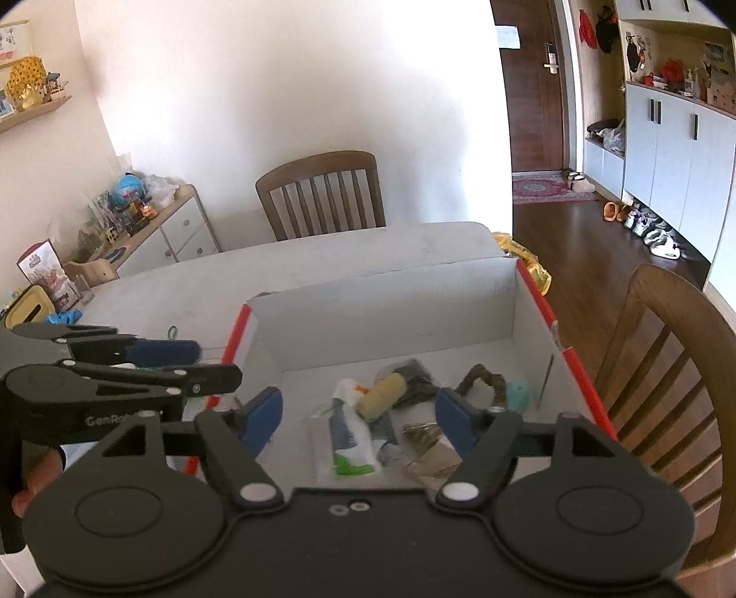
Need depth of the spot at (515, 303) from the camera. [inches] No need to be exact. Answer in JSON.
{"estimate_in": 13}
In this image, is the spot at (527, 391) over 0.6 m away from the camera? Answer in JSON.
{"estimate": false}
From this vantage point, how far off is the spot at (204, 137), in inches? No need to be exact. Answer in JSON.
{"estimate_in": 45}
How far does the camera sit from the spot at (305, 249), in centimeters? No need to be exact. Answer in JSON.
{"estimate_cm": 63}
